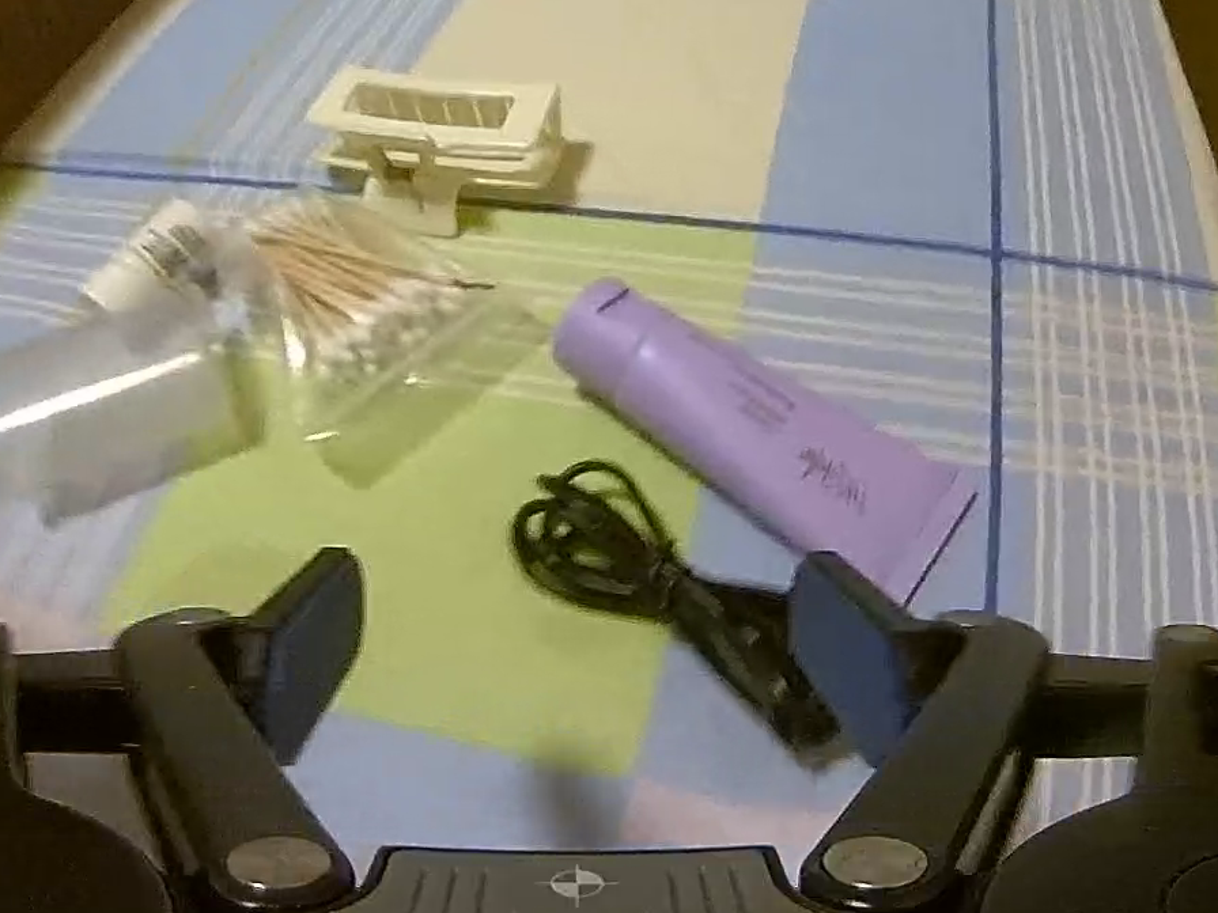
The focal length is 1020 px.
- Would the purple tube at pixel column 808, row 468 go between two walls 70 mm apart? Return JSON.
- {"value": true}
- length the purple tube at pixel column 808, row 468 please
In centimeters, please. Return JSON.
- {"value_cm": 11.3}
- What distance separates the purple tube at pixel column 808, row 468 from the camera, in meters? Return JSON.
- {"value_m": 0.239}
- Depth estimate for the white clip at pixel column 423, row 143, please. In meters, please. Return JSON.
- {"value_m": 0.317}
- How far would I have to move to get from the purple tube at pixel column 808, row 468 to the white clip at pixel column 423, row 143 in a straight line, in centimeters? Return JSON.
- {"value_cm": 16.0}
